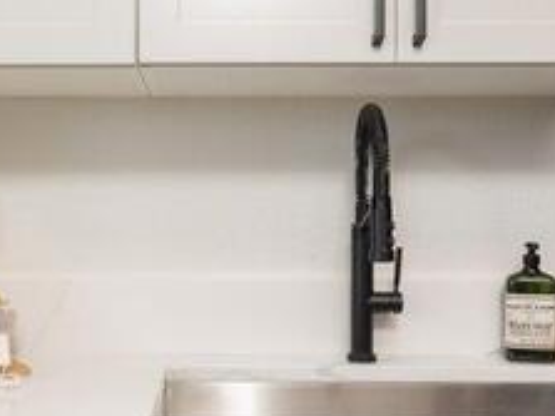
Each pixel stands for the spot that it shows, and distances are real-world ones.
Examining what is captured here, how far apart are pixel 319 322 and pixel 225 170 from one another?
357mm

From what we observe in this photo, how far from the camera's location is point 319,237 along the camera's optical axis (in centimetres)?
168

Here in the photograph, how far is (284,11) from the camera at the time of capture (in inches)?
52.0

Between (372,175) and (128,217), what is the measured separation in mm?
492

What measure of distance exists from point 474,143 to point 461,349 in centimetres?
41

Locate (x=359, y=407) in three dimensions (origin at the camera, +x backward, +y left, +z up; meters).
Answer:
(-1.56, -0.15, -0.37)

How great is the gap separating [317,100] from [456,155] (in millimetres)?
300

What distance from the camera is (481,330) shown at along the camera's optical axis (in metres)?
1.67

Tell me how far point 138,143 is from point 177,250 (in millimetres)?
228

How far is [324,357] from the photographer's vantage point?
1645mm

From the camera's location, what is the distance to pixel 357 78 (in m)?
1.45

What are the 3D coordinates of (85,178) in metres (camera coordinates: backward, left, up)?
(-1.66, 0.38, 0.06)

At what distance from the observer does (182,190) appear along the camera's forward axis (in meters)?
1.67

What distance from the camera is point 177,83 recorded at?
1.50 m

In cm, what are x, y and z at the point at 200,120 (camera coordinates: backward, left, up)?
(-167, 16, 17)

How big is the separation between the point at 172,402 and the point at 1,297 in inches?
15.1

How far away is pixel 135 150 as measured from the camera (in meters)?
1.67

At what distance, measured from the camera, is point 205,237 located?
5.49 ft
